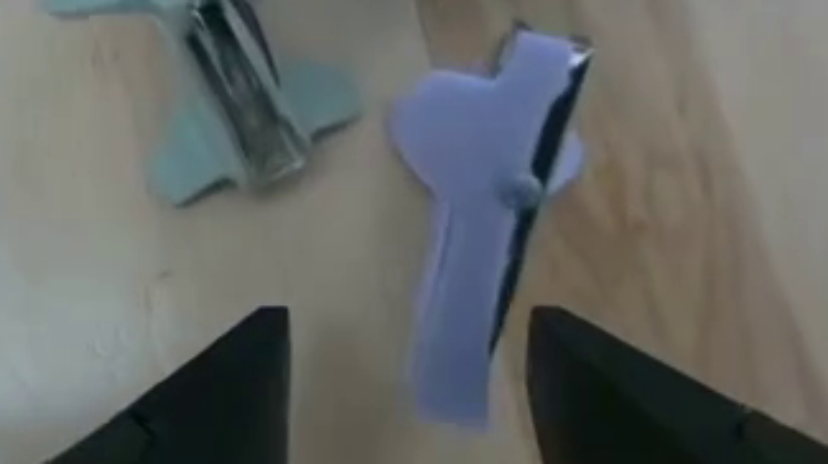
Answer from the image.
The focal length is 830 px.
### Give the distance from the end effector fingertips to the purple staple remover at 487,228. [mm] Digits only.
19

